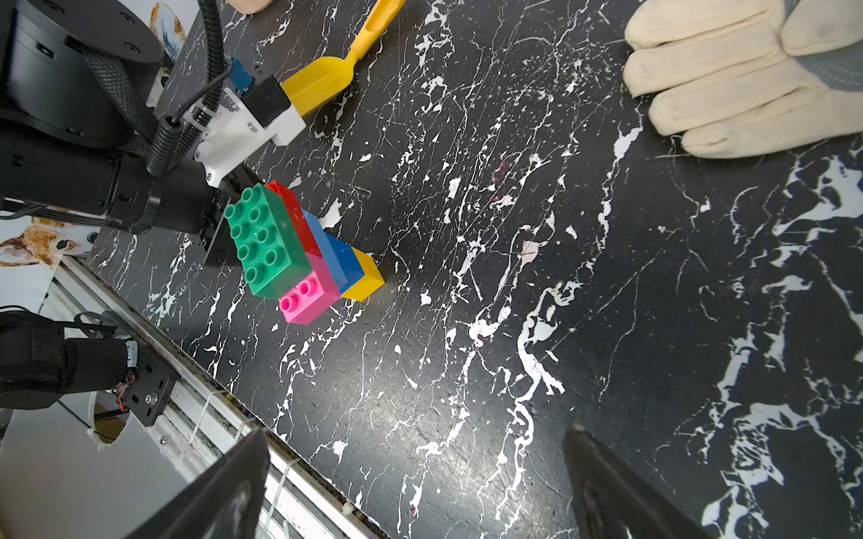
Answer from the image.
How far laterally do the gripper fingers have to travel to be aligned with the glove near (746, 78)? Right by 228 mm.
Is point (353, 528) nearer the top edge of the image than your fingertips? No.
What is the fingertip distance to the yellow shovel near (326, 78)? 390 mm.
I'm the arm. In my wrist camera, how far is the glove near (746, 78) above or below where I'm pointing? Up by 108 mm.
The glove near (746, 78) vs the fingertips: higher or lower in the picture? Higher.
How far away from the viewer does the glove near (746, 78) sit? 211 mm.
